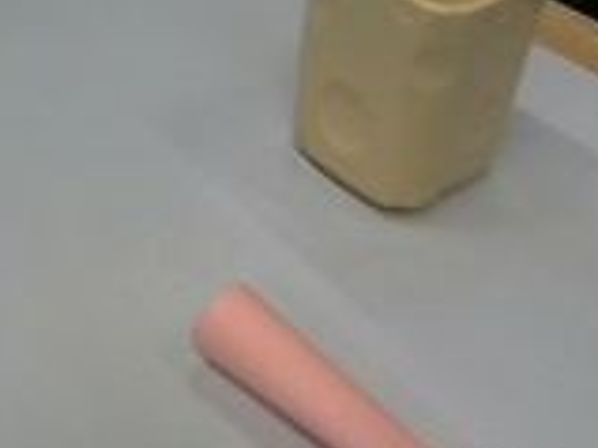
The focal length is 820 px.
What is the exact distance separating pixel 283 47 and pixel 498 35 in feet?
0.575

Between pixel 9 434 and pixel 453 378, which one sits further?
pixel 453 378

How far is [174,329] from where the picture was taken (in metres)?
0.322

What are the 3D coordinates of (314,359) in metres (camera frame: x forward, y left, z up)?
(0.286, -0.005, -0.046)

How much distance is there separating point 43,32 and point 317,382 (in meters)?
0.294

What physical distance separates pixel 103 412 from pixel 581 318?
0.197 metres

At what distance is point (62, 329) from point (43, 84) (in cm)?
16.8

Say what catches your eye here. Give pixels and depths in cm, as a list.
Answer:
- handle [306, 385]: 28.0 cm

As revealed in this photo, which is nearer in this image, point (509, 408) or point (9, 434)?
point (9, 434)

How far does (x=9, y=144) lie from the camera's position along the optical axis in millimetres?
391

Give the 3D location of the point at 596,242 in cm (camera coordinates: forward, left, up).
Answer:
(38.3, -13.5, -0.8)

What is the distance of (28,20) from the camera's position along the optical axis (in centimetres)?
47.4

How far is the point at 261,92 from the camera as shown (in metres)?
0.444

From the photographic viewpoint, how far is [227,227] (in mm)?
365

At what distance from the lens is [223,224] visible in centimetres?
36.7

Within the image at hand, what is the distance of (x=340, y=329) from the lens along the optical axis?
331 mm

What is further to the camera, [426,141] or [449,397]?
[426,141]

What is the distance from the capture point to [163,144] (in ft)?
1.319
